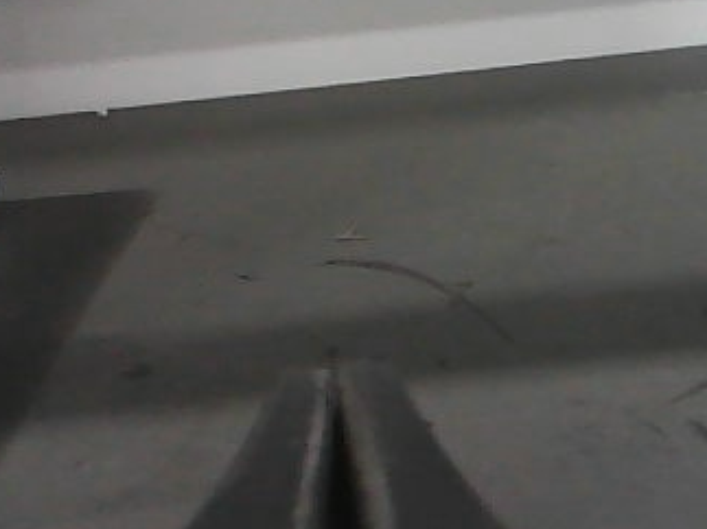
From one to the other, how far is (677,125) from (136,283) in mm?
447

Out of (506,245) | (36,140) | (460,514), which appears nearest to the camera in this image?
(460,514)

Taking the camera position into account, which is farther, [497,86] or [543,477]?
[497,86]

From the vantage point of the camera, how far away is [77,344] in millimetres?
608

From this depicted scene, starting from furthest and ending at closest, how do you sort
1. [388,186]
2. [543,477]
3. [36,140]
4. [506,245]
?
1. [36,140]
2. [388,186]
3. [506,245]
4. [543,477]

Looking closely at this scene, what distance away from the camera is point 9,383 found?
57.5 cm

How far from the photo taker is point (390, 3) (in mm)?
1013

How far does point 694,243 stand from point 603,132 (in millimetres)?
215

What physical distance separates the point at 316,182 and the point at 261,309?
0.201m

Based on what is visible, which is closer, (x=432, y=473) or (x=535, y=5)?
(x=432, y=473)

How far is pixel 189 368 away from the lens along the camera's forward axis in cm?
57.5

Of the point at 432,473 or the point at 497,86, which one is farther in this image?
the point at 497,86

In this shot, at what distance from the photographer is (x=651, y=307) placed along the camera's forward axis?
59.2 centimetres

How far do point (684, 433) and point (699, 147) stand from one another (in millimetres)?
373

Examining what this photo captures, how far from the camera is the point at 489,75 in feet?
3.361

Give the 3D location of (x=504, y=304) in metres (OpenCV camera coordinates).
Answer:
(0.084, 0.022, 0.610)

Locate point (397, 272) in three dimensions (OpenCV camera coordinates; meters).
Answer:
(0.026, 0.005, 0.657)

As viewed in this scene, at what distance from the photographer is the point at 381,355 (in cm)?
57.0

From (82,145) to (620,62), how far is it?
1.663ft

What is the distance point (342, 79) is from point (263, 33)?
89mm

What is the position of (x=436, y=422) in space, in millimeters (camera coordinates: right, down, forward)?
(38, 73, 510)

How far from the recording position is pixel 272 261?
690mm

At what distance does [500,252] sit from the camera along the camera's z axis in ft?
2.200
